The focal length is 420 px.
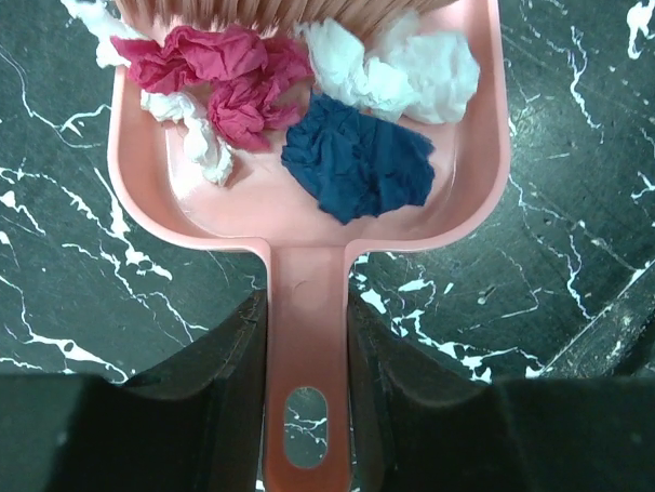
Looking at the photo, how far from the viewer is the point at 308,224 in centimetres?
17.0

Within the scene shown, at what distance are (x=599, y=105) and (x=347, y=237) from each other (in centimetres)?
12.3

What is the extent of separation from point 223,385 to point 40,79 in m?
0.200

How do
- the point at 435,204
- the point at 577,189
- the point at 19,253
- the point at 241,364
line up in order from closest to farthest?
the point at 241,364
the point at 435,204
the point at 577,189
the point at 19,253

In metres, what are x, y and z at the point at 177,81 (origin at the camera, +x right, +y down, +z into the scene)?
(-0.052, -0.057, 0.144)

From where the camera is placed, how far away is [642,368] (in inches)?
8.23

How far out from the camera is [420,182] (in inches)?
6.03

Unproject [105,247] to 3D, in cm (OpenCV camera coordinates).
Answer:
(-11.2, 0.1, 20.9)

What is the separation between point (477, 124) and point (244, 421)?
0.130 meters

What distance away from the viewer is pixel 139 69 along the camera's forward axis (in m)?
0.139

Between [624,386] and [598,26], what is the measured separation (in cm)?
19.6

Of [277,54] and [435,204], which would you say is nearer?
[277,54]

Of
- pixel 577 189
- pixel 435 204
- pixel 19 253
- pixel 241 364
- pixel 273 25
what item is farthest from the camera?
pixel 19 253

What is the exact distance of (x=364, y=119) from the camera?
0.154 meters

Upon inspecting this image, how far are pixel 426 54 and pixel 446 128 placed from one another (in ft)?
0.129

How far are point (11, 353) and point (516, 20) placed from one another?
300mm

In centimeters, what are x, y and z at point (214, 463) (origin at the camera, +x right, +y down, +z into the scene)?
(-1.7, 3.3, 6.2)

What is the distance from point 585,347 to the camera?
207 millimetres

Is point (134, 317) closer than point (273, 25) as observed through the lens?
No

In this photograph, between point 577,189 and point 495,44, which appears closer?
point 495,44

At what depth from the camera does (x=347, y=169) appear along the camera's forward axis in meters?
0.148

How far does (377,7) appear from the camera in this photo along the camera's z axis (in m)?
0.143

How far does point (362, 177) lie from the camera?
0.150m
